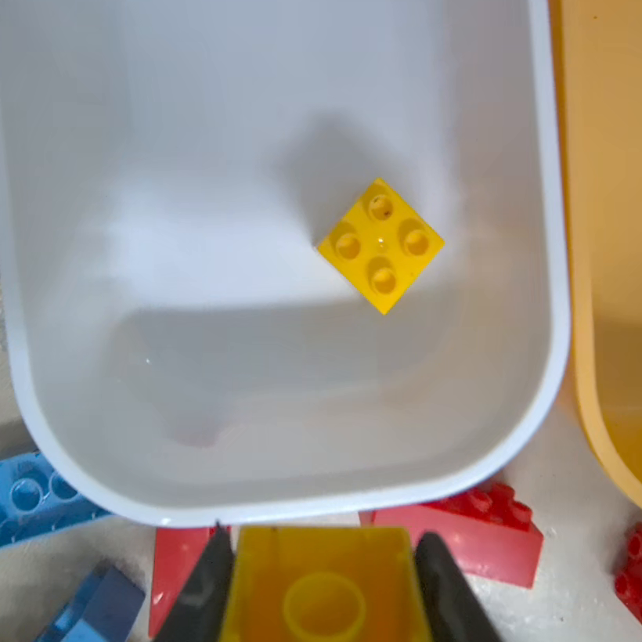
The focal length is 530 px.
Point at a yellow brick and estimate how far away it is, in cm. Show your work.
Pixel: (380, 246)
Opposite edges: (346, 214), (416, 278)
Size in pixels = sqrt((416 - 346)**2 + (278 - 214)**2) = 95 px
True size ~ 3.2 cm
Distance from the camera = focal length * true size / size in pixels = 530 * 3.2 / 95 = 17.9 cm
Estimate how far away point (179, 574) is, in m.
0.192
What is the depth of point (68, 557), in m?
0.218
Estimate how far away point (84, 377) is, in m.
0.174
